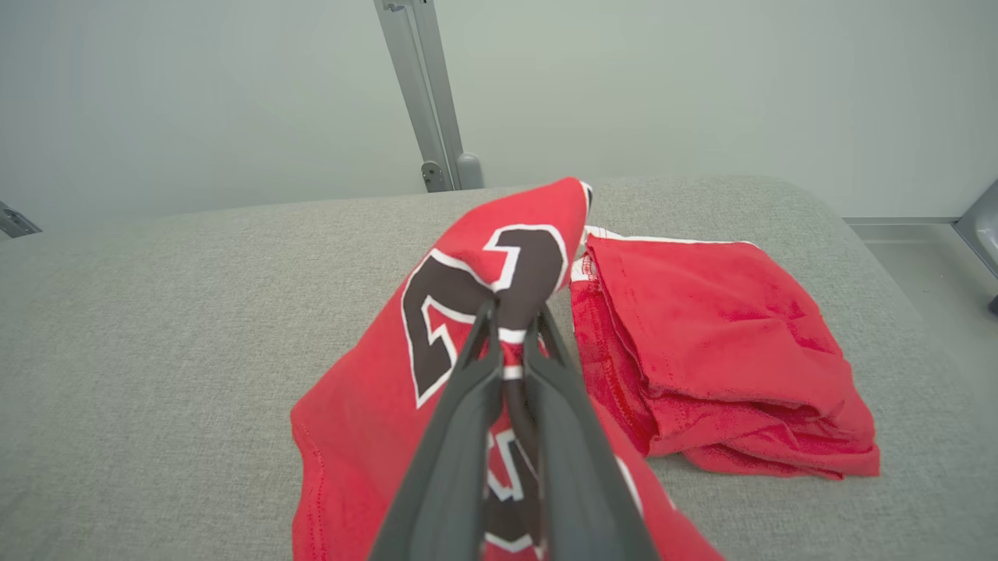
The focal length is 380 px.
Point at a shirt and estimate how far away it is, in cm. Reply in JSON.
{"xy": [724, 312], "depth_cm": 23.2}
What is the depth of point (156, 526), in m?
0.21
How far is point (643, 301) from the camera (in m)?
0.22
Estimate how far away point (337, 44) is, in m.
0.54
